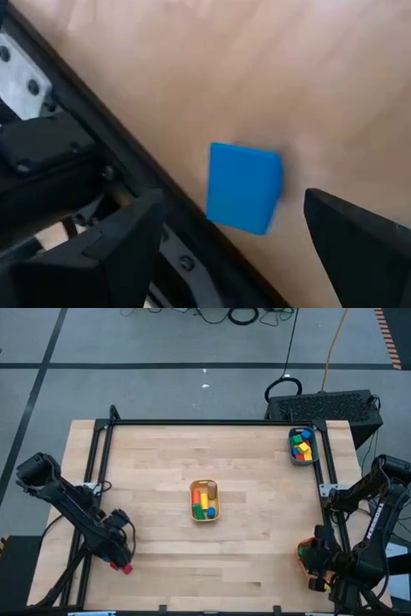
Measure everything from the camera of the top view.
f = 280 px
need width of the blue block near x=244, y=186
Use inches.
Approximately 1.3 inches
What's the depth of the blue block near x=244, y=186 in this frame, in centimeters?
Approximately 12.8 centimeters
